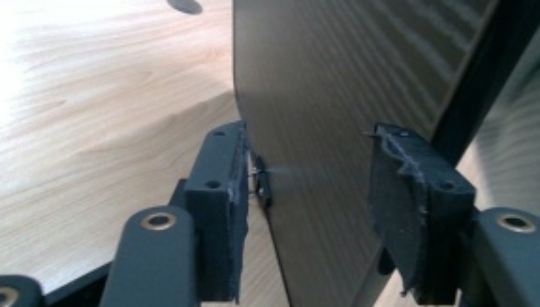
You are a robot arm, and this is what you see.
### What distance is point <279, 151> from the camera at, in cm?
28 cm

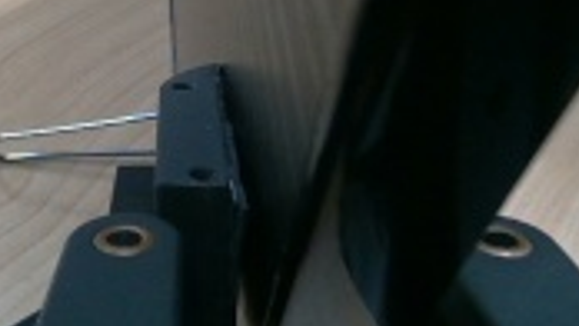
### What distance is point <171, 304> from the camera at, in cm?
7 cm

